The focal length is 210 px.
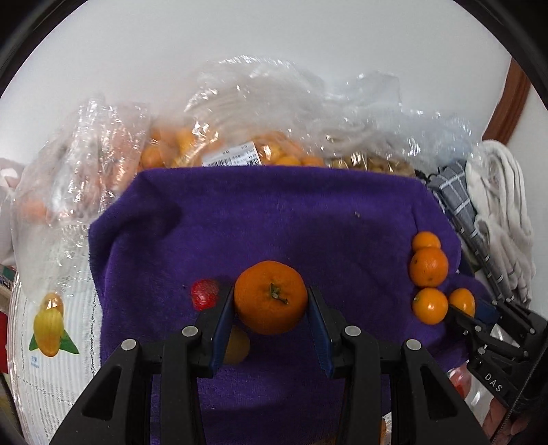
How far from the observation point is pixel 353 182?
0.206m

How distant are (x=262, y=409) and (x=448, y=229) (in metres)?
0.256

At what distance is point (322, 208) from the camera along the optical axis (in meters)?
0.207

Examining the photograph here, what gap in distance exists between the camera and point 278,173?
0.189 meters

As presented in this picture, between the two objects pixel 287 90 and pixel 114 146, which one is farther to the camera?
pixel 287 90

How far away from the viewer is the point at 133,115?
163 mm

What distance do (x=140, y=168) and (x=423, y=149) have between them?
1.021 feet

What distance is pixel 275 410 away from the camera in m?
0.101

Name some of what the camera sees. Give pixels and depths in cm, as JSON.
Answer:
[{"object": "purple towel", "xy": [274, 212], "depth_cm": 19.6}, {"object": "small red fruit", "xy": [204, 293], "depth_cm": 12.5}, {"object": "yellowish fruit", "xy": [238, 346], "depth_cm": 10.9}, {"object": "green stem", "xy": [274, 294], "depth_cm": 10.2}]

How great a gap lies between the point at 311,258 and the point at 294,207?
5.6cm

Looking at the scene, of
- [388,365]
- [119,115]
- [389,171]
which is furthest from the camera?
[389,171]

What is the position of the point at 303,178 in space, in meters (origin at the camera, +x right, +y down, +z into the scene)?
(0.032, -0.057, 0.195)

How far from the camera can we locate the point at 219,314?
88 millimetres

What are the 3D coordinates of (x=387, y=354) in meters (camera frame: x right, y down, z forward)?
(0.045, 0.045, 0.063)

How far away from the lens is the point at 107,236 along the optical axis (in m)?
0.116

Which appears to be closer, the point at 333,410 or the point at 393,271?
the point at 333,410

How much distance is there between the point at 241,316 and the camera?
0.342 feet

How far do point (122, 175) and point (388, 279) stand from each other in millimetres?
270
